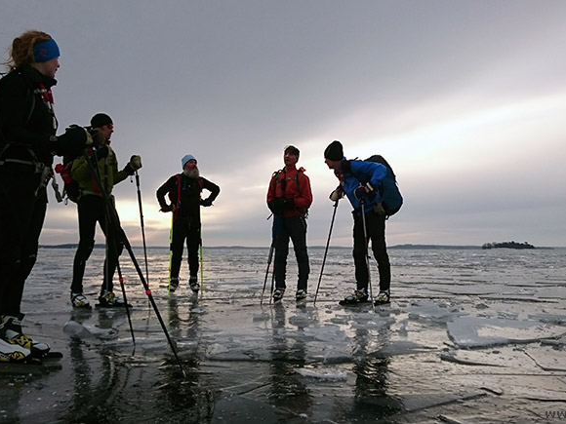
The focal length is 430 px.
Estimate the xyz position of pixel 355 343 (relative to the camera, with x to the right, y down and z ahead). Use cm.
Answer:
(57, 103, 334)

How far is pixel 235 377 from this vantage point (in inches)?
96.0

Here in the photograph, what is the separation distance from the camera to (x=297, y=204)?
6.61 metres

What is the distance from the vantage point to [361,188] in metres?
6.04

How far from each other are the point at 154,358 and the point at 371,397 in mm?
1520

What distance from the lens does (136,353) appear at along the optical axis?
120 inches

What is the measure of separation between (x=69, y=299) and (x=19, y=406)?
15.1ft

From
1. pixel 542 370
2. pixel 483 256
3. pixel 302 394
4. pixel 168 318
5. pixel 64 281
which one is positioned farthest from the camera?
pixel 483 256

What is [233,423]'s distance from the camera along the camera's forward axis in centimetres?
179

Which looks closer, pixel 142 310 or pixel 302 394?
pixel 302 394

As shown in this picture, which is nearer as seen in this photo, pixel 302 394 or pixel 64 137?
pixel 302 394

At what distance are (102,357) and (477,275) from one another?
1116 centimetres

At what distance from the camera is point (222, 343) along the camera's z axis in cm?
334

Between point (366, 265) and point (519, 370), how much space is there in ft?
11.9

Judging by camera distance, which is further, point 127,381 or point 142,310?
point 142,310

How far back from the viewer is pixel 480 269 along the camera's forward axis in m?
14.8

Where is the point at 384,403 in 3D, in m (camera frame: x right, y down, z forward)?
(0.48, 0.91, 2.03)

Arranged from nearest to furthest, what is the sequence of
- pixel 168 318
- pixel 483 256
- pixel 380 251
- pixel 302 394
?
pixel 302 394 → pixel 168 318 → pixel 380 251 → pixel 483 256

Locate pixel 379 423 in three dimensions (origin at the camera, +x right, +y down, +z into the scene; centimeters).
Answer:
(40, 88, 178)

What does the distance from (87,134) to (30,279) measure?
8.40m

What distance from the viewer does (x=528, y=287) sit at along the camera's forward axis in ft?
27.1

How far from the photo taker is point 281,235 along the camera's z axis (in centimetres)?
678

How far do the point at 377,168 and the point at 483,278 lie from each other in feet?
20.8
